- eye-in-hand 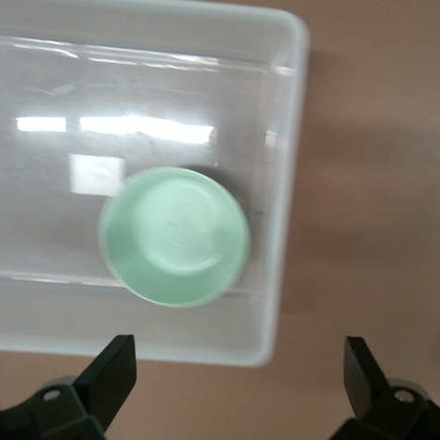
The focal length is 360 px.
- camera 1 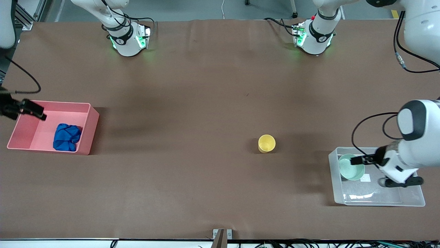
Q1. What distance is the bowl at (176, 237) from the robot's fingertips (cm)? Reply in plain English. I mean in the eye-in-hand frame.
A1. Something like 19.7 cm.

